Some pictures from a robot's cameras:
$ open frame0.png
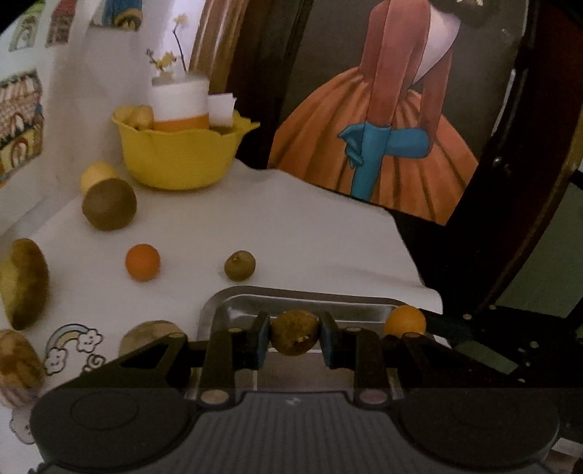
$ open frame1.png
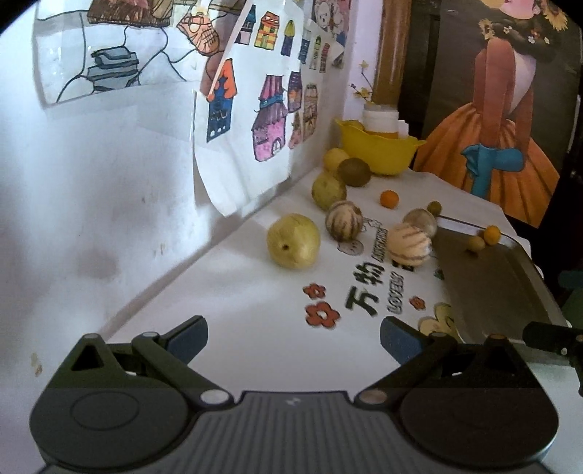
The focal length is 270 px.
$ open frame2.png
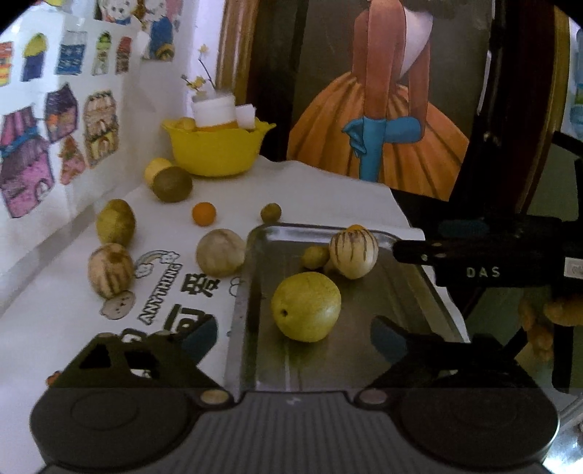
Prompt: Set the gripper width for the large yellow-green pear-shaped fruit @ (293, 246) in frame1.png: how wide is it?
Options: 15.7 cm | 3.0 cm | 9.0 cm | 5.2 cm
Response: 5.2 cm

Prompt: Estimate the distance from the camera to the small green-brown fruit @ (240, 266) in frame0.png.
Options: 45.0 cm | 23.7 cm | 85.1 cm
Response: 23.7 cm

